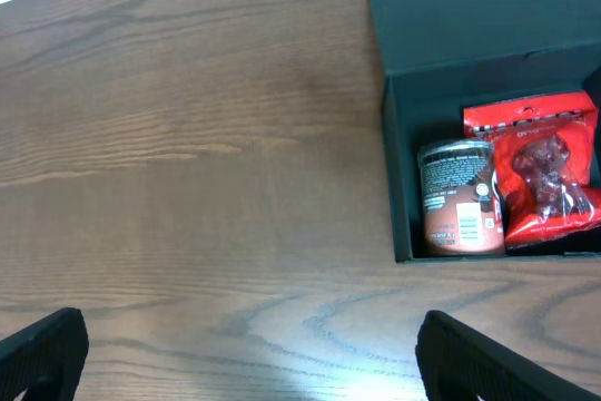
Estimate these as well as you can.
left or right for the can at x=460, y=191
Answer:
right
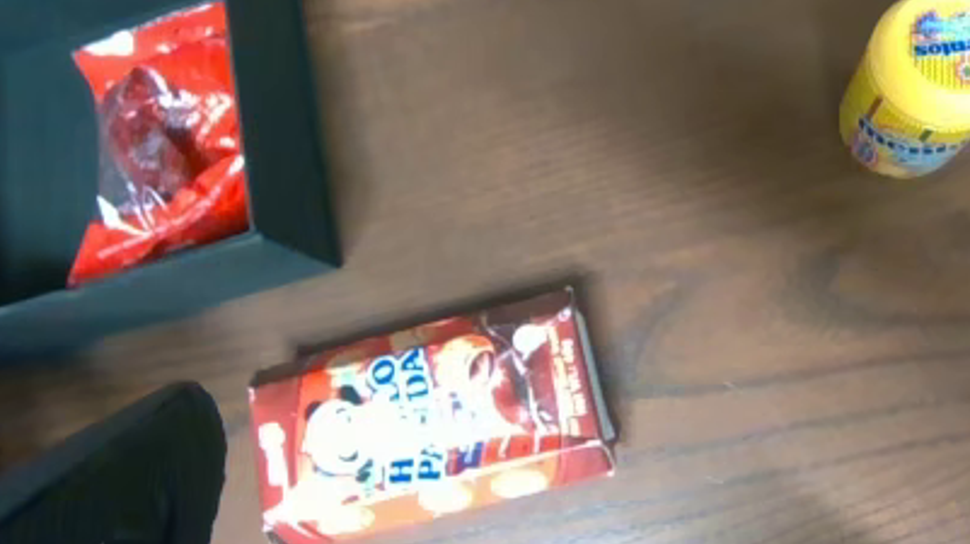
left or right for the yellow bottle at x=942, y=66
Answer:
right
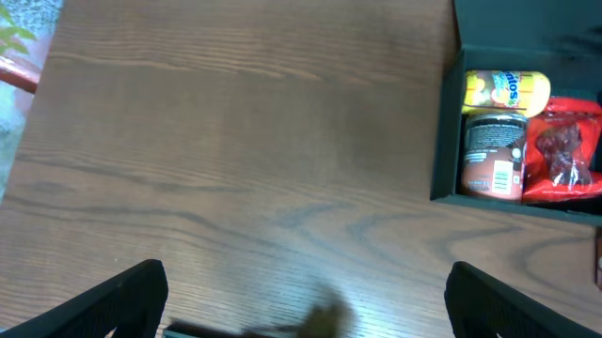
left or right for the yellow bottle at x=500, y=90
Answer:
right
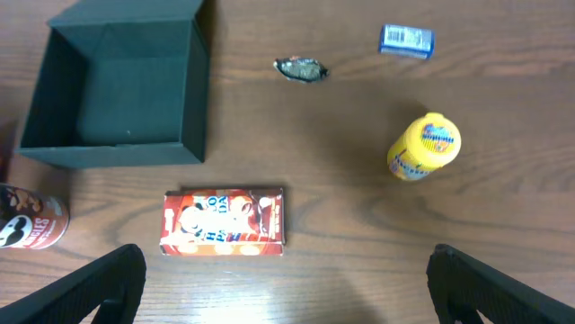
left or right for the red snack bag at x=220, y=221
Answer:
left
